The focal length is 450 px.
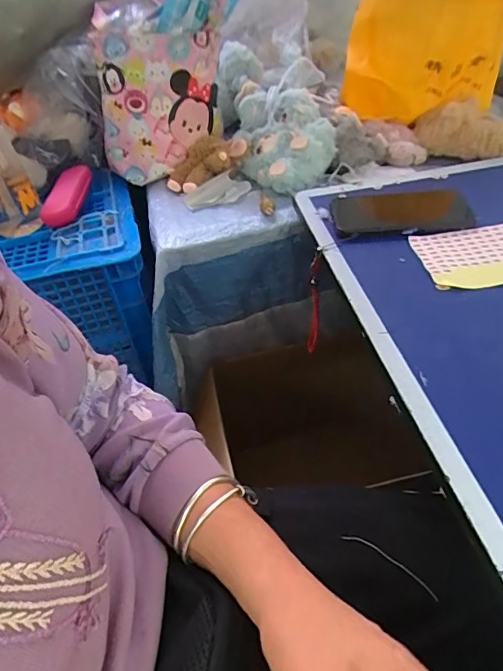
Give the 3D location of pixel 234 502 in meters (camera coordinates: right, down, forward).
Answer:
(-0.012, 0.118, 0.318)

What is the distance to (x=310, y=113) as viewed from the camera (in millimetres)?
645

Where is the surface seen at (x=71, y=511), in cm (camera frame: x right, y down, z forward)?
(-9.2, 8.9, 22.9)

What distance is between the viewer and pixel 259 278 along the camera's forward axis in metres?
0.663

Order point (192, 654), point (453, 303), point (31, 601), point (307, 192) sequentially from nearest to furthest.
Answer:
point (31, 601), point (192, 654), point (453, 303), point (307, 192)

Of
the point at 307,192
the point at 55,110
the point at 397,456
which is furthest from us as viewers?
the point at 397,456

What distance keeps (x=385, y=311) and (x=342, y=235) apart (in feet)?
0.451

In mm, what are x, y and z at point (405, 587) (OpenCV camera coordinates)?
(137, 225, 401)

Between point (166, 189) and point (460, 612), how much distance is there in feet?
2.085

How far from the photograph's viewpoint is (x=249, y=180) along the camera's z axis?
697mm

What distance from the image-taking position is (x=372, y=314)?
0.448 meters

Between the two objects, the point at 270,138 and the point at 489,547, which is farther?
the point at 270,138

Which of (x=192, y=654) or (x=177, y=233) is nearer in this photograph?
(x=192, y=654)

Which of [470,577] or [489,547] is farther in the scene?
[470,577]

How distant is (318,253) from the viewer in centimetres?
53.2

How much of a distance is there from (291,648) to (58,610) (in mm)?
119

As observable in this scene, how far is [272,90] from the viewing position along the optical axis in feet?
2.425

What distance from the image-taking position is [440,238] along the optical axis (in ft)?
1.720

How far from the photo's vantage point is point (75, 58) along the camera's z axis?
2.294ft

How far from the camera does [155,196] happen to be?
68.8 centimetres

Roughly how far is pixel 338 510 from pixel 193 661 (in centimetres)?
22.5

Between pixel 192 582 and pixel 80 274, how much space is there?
1.428 feet

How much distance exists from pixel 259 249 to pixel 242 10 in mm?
501
